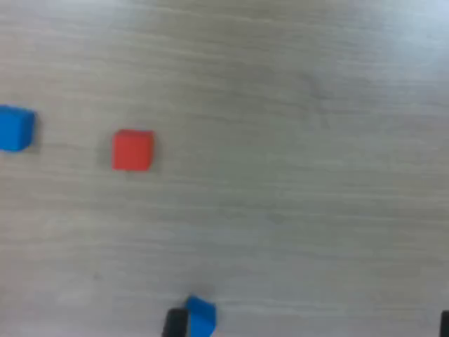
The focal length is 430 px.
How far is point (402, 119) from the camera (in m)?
0.335
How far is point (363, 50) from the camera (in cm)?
31.8
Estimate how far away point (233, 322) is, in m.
0.381
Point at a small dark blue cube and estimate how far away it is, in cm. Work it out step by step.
Position in the image: (16, 119)
Edges: (17, 107), (17, 151)
Span in pixels = 151 − 107 = 44 px
True span ≈ 3.3 cm
Depth = focal length × true span ÷ span in pixels = 430 × 3.3 ÷ 44 = 32.2 cm
